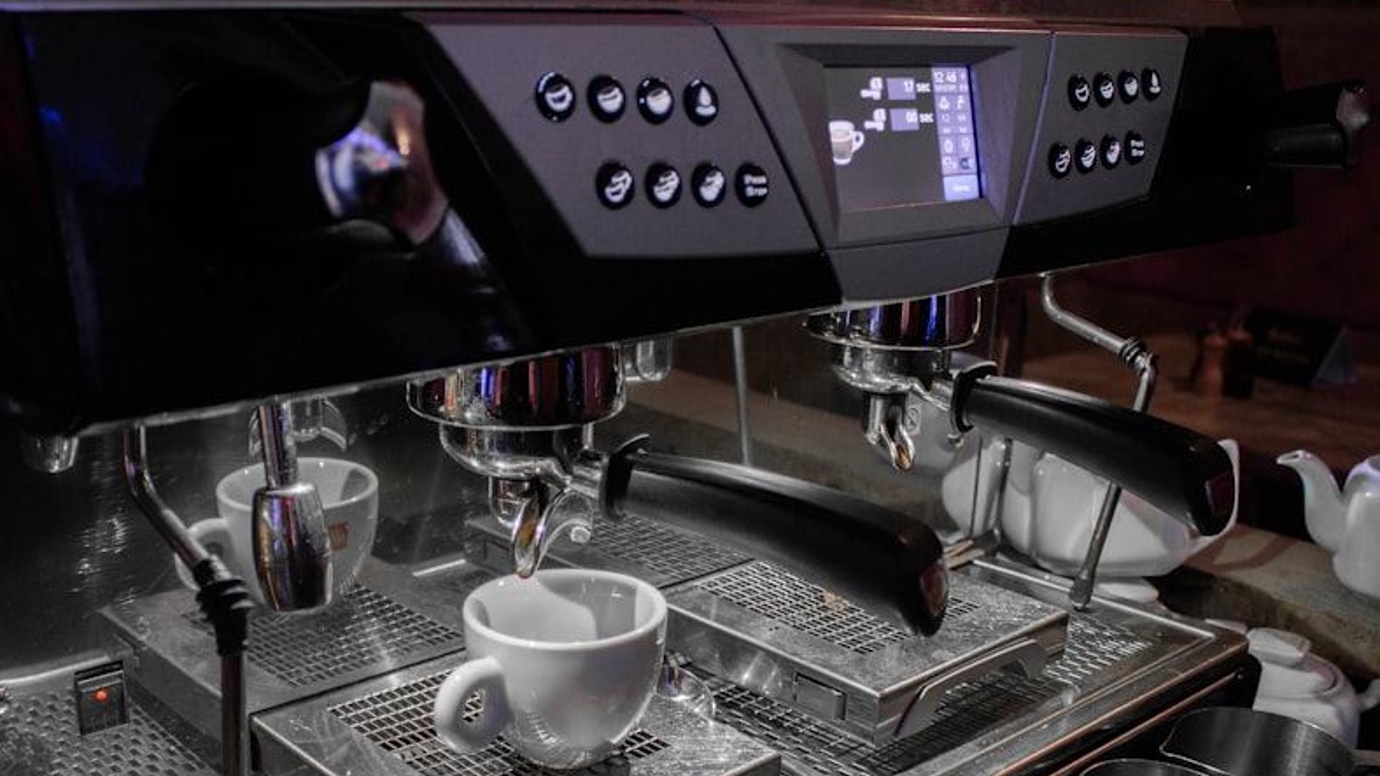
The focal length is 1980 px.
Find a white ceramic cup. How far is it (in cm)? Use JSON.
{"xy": [556, 664], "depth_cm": 86.0}
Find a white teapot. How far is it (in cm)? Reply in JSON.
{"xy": [1069, 512], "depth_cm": 136.5}
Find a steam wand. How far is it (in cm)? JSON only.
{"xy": [232, 692], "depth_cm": 73.5}
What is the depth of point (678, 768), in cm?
88.7
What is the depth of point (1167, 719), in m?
1.086
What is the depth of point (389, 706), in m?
0.938
